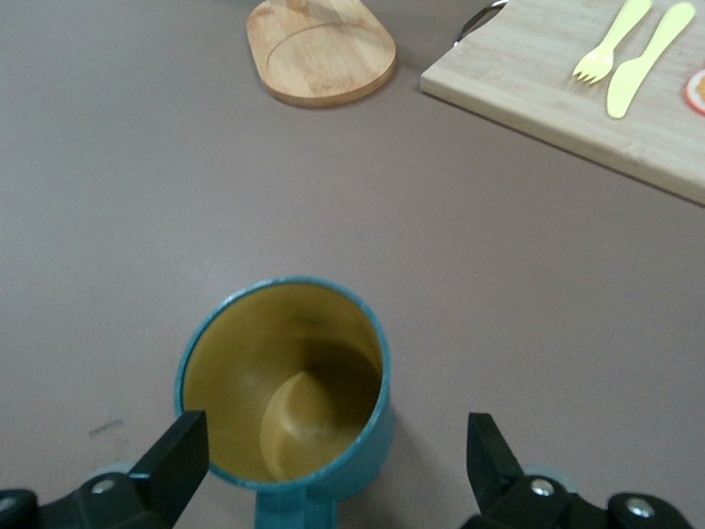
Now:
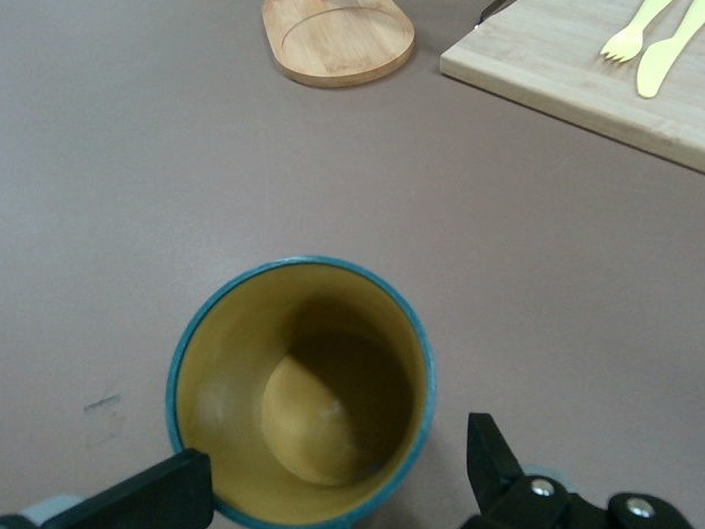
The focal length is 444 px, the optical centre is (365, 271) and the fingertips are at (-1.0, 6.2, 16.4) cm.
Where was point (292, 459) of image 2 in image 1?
[285, 475]
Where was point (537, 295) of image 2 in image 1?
[511, 314]
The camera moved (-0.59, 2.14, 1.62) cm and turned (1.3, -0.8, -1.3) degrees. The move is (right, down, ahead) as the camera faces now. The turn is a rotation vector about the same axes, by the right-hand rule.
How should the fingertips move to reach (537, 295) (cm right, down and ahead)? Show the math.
Match in image 1: (511, 314)
Lens distortion: small
Corrected for the turn = (511, 314) rotated by (-1.3, 0.8, 1.3) degrees = (517, 328)
Shift in y = 328 - 295 = 33 px
Pixels from centre = 328 - 271 = 57 px
Depth = (focal length * move down - pixels from centre * move ahead) / shift = (444 * 2.14 - 57 * 1.62) / 33 = (950.16 - 92.34) / 33 = 857.82 / 33 = 26.0 cm
Right of the camera = (x - centre x) * depth / focal length = (537 - 365) * 26.0 / 444 = 10.1 cm
Down from the camera = (y - centre y) * depth / focal length = (295 - 271) * 26.0 / 444 = 1.4 cm
From the fingertips = (right, down, depth) - fingertips = (10.1, 1.4, 26.0) - (-1.0, 6.2, 16.4) = (11.1, -4.8, 9.6) cm
Between the fingers? no
